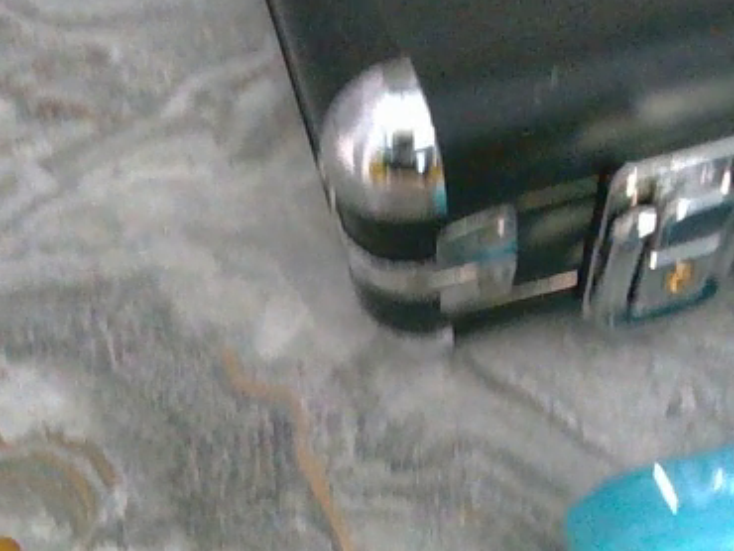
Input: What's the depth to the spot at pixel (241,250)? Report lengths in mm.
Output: 179 mm
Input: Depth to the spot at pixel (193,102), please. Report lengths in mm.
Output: 209 mm
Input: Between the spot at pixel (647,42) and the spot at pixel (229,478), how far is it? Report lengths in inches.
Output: 4.2 in
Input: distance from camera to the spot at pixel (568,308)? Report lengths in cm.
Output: 14.5 cm
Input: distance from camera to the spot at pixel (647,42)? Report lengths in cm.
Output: 10.9 cm
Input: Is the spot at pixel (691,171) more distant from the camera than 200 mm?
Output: nope
